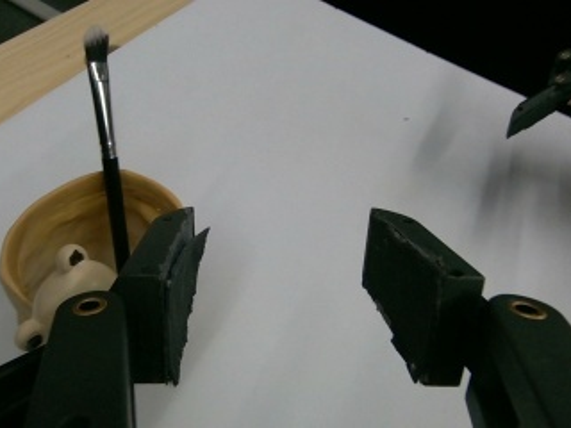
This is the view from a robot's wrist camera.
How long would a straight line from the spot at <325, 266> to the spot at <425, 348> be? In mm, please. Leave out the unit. 195
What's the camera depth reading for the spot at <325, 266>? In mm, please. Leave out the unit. 272
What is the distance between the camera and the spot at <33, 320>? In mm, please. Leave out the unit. 112
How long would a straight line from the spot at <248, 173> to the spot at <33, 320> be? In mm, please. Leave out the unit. 205
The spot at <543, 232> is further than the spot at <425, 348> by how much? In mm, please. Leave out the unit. 279
